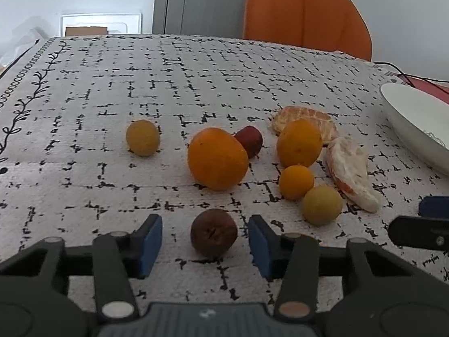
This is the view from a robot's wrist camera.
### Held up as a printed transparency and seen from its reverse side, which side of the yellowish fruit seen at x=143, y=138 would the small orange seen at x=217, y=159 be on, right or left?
left

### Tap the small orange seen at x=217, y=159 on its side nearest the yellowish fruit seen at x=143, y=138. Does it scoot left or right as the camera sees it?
right

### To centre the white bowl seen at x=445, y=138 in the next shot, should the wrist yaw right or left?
right

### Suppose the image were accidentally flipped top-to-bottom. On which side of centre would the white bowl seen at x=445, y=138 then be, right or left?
right

